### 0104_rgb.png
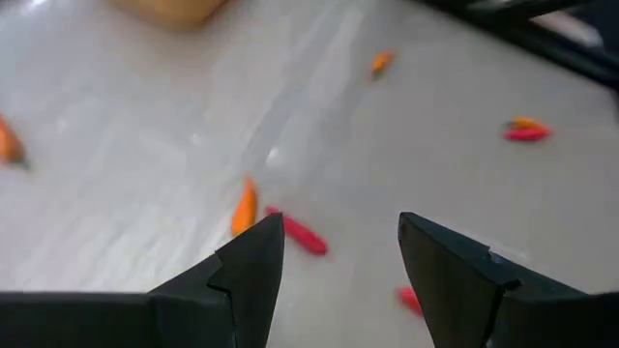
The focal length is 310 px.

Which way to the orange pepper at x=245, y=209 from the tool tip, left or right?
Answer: Left.
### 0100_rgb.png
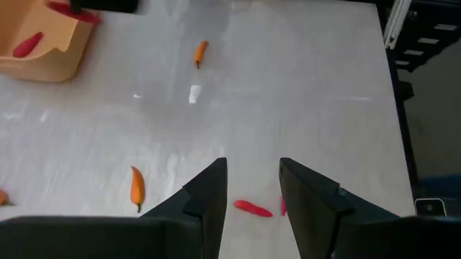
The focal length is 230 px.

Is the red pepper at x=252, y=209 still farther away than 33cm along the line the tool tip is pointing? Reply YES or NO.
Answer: NO.
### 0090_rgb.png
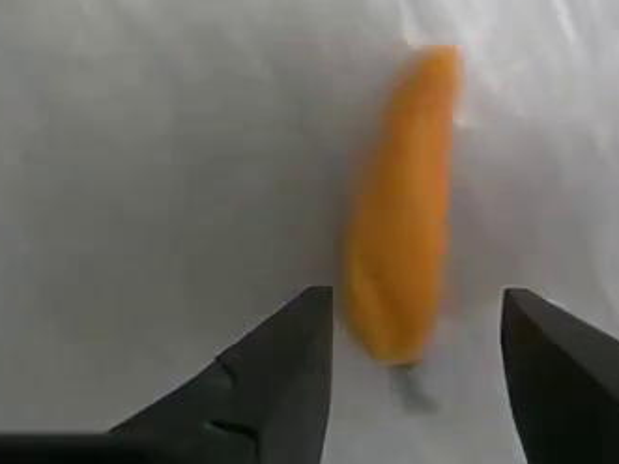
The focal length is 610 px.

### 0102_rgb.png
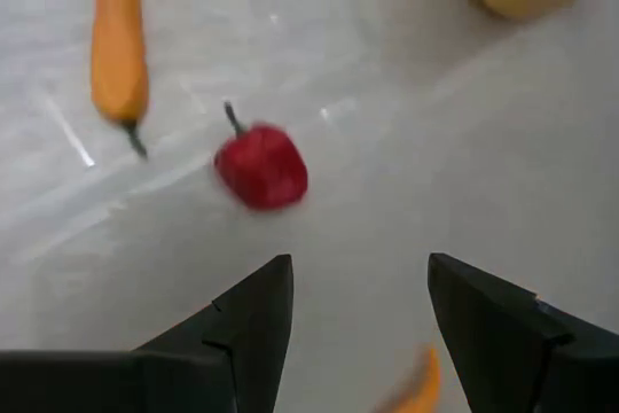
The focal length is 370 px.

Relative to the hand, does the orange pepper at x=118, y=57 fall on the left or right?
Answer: Left.
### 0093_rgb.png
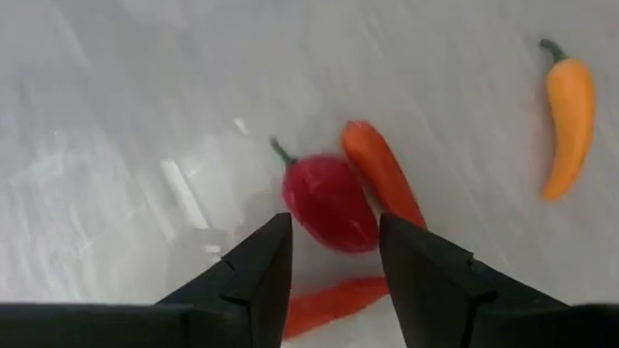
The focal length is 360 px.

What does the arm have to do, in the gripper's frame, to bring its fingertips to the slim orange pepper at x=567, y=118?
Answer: Right 8.4cm, up 2.9cm, forward 3.2cm.
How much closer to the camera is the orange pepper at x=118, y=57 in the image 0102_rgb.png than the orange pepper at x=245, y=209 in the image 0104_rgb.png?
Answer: 12.7cm.
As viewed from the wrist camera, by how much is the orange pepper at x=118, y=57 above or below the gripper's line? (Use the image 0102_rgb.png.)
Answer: Up 6.1cm.
